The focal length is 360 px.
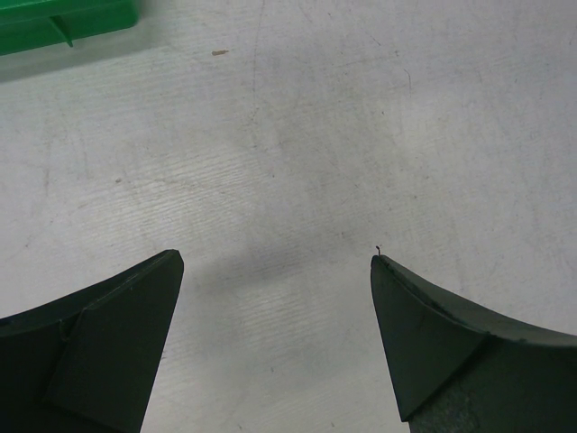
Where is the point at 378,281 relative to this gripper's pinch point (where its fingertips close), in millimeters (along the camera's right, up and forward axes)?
(41, -7, -12)

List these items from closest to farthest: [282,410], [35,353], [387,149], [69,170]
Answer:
[35,353], [69,170], [282,410], [387,149]

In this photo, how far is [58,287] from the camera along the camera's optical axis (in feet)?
0.804

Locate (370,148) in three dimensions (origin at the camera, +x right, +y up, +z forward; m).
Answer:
(0.068, 0.059, 0.288)

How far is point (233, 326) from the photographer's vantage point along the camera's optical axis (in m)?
0.265

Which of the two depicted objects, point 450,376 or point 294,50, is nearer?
point 450,376

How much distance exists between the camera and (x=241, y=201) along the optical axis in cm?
26.9

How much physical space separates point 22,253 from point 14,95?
11.0 centimetres

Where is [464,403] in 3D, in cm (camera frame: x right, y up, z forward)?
(3.6, -3.7, 7.1)

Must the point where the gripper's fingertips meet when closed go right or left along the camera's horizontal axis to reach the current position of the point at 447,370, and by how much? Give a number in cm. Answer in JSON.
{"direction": "right", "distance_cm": 4.0}

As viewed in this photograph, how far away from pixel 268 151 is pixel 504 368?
235 millimetres

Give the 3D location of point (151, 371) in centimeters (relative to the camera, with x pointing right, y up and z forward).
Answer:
(-4.6, -5.1, 12.0)

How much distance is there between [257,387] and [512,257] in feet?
0.796

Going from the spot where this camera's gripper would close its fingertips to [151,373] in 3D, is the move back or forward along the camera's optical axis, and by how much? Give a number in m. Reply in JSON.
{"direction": "back", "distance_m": 0.029}

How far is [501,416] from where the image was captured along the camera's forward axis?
6.2 centimetres

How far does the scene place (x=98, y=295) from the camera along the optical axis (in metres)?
0.095

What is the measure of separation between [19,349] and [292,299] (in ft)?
0.725

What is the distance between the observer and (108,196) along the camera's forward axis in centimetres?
25.3

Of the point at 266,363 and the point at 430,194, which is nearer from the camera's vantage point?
the point at 266,363

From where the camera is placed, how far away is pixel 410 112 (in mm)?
295

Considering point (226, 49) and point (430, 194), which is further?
point (430, 194)

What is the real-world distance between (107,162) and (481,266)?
12.24 inches

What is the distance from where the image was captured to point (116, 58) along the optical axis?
0.841ft

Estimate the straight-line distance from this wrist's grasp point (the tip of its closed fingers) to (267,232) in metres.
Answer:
0.122

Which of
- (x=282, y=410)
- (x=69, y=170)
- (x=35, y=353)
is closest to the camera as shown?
(x=35, y=353)

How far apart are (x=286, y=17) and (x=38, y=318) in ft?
0.910

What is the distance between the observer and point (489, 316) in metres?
0.083
